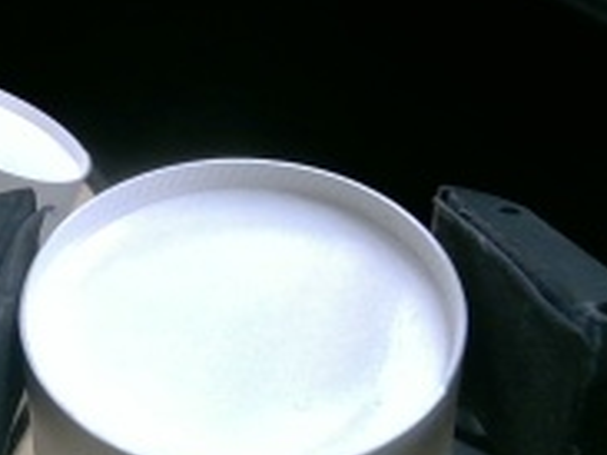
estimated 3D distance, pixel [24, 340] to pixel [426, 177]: 1.058 m.
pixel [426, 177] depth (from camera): 1.114 m.
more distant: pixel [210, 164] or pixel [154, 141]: Pixel [154, 141].
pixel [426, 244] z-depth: 0.097 m.
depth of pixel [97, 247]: 0.095 m.
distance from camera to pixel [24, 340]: 0.080 m.
